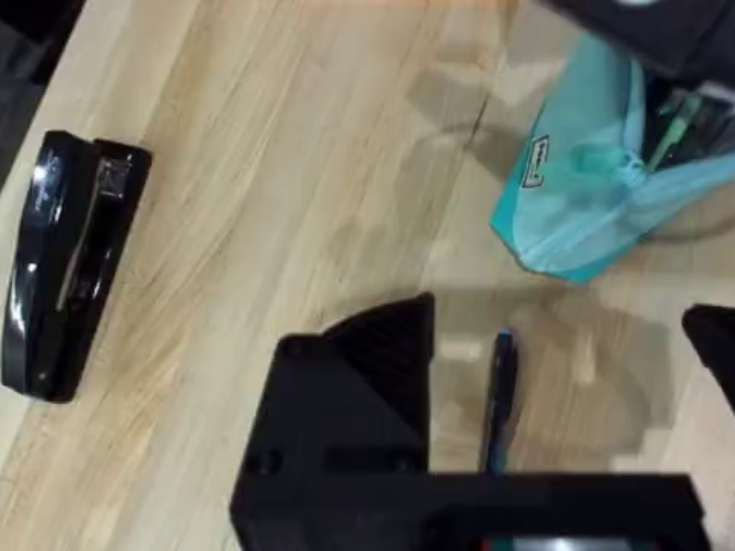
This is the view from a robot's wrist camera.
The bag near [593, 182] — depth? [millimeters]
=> Roughly 284 mm.
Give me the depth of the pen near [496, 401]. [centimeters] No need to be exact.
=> 36 cm from the camera.
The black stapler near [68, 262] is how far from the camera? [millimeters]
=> Somewhere near 361 mm.
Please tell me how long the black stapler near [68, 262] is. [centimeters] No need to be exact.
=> My estimate is 17 cm.
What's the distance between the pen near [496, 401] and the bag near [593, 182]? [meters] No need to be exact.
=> I'd say 0.15 m.
